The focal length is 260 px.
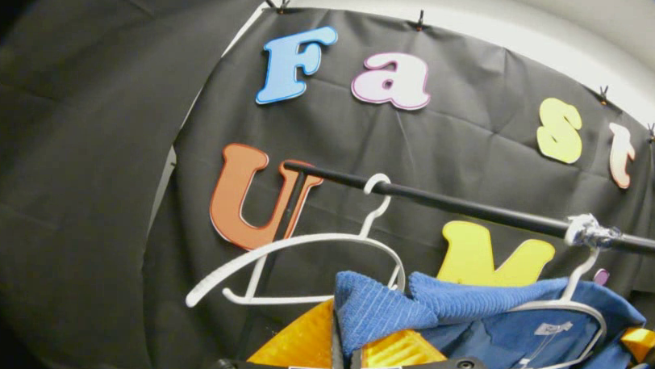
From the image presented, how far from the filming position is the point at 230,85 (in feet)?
2.178

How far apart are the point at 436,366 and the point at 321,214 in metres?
0.517

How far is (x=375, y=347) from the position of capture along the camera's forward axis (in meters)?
0.084

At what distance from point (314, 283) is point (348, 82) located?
564 mm

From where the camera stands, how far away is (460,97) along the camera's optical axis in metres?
0.579

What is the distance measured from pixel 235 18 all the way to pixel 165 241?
2.663ft

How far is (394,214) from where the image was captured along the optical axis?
1.765 feet

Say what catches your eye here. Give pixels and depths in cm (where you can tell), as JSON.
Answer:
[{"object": "blue knit garment", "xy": [478, 310], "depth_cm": 11.4}, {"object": "empty white hanger", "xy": [301, 253]}, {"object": "black rail", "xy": [478, 211], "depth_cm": 19.7}]

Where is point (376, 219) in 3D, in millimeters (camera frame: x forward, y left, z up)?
(546, -105, -86)

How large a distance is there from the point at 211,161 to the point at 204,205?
13.1 cm

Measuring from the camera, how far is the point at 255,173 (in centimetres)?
62.1

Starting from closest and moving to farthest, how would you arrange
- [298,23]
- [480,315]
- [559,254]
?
[480,315]
[559,254]
[298,23]

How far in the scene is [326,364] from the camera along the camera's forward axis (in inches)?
2.89

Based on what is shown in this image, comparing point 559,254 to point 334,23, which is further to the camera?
point 334,23

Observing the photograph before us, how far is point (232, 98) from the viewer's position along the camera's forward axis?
0.660m

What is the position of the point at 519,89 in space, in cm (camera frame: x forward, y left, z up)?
(55.2, -55.5, 32.3)

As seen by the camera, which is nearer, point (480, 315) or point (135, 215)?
point (480, 315)

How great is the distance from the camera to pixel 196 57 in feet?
1.944
